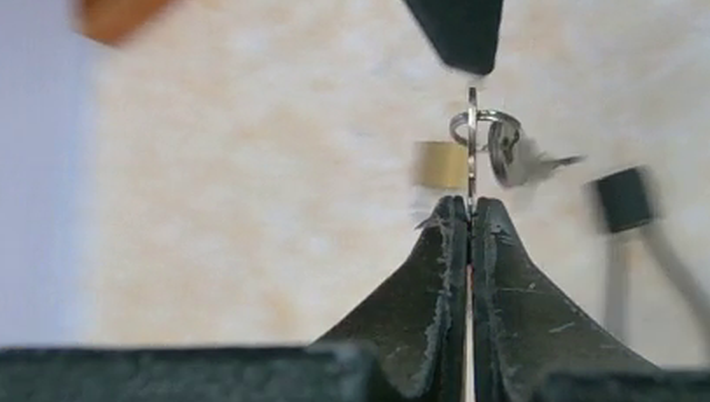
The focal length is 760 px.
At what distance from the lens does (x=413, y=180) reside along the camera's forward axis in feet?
1.703

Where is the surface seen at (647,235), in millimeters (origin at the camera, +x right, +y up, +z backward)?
(169, -20, -421)

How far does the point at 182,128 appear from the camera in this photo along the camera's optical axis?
2.324ft

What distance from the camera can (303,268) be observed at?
1.921ft

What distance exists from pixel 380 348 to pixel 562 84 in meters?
0.423

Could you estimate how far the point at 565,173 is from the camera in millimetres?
461

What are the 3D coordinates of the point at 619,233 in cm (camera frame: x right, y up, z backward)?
(15.6, -2.0, -43.2)

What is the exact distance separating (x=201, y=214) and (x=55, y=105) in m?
0.258

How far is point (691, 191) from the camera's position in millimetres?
409

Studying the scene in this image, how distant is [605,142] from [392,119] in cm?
16.8

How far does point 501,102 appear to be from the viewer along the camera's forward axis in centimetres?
50.0

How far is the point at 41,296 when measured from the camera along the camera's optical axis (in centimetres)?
77.2

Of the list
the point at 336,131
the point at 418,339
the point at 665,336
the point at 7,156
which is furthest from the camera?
the point at 7,156

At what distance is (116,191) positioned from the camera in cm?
75.3

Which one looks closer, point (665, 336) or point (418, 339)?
point (418, 339)

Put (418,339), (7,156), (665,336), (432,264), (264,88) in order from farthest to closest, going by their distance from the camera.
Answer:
(7,156)
(264,88)
(665,336)
(432,264)
(418,339)

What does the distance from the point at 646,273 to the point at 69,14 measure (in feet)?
2.259

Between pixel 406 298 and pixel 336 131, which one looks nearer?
pixel 406 298

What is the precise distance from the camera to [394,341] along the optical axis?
0.083 m

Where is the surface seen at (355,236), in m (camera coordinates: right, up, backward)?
(0.003, -0.025, -0.558)

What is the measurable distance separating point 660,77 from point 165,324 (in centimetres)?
44.9

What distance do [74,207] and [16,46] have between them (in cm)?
17.5
